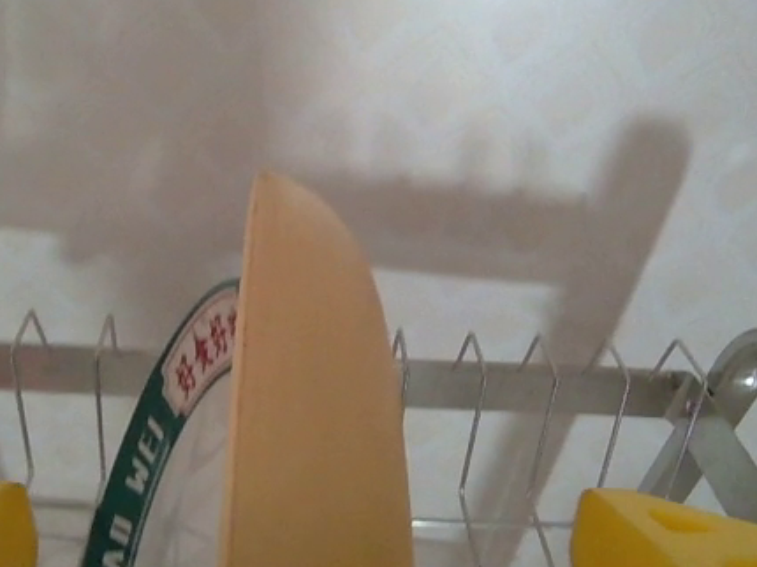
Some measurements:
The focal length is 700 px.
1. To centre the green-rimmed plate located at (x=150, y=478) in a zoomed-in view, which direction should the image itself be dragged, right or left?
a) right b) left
a
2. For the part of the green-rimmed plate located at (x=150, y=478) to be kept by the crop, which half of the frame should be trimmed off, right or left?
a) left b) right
b
